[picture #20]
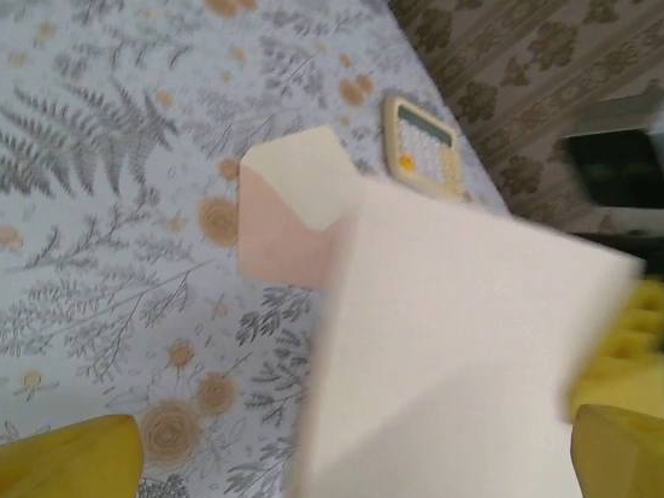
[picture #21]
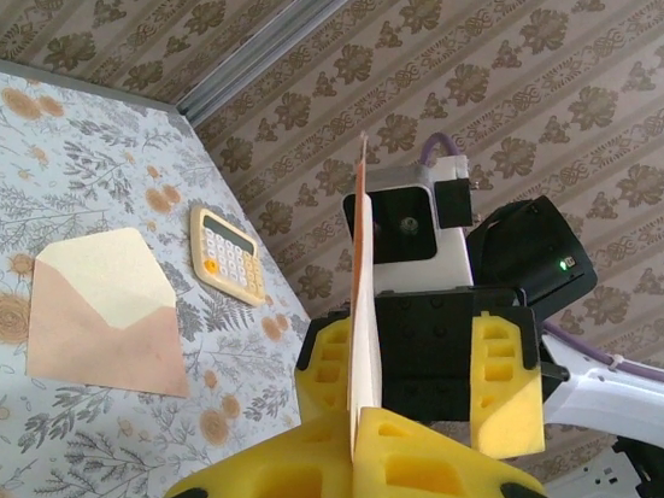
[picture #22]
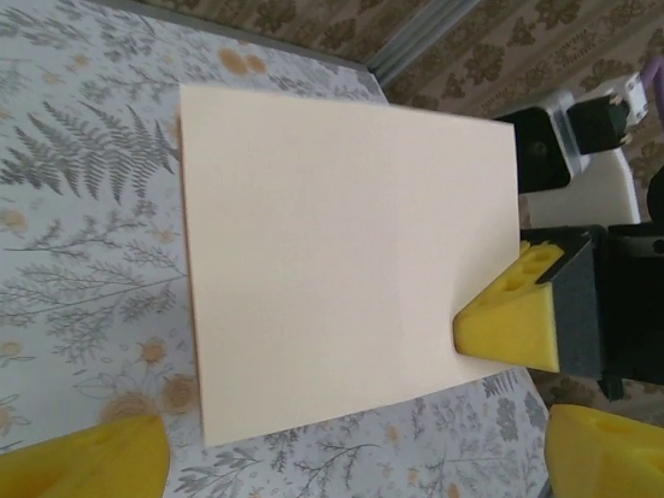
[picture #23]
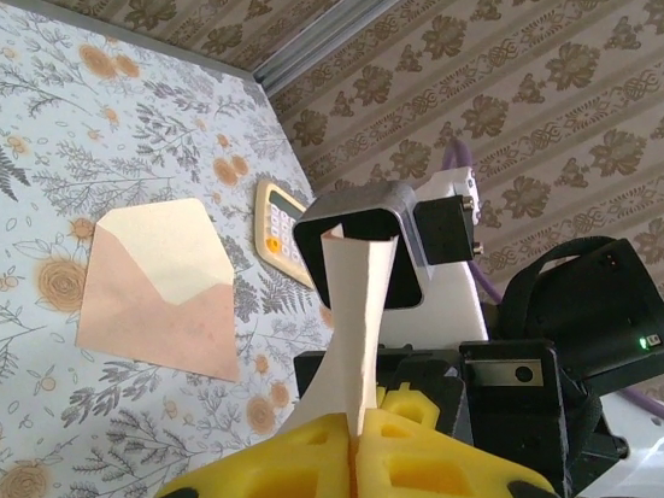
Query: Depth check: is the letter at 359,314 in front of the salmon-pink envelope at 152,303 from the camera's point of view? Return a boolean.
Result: True
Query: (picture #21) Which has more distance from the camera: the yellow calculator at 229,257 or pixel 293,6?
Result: Pixel 293,6
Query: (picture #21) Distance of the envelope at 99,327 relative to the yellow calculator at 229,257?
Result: Approximately 240mm
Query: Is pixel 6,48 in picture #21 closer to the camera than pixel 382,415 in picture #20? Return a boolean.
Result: False
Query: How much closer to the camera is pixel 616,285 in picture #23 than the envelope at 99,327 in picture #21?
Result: 226mm
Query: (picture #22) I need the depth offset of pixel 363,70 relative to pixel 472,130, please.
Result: Approximately 677mm
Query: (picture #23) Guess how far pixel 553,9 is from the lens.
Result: Approximately 671mm
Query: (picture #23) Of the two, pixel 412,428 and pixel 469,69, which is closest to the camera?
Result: Pixel 412,428
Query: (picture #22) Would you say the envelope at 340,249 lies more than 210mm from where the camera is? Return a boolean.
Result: False
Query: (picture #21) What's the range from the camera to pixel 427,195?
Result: Approximately 212mm
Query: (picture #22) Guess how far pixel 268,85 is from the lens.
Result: Approximately 613mm
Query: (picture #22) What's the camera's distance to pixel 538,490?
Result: Approximately 616mm
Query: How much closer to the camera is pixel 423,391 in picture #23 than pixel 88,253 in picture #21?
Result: 331mm
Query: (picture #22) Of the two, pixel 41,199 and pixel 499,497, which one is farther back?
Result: Pixel 499,497
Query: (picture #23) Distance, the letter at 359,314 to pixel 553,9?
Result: Approximately 757mm
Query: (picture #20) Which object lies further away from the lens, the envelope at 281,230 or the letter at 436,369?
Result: The envelope
